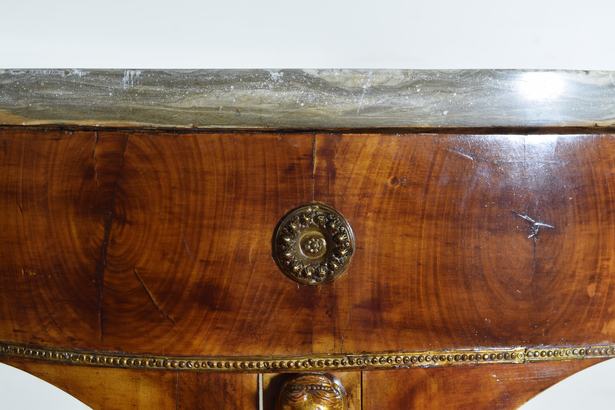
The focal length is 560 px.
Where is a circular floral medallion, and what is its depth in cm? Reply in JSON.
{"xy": [314, 244], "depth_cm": 28.7}
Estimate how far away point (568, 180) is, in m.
0.285
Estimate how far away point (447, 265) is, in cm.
28.8
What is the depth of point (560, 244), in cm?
29.0
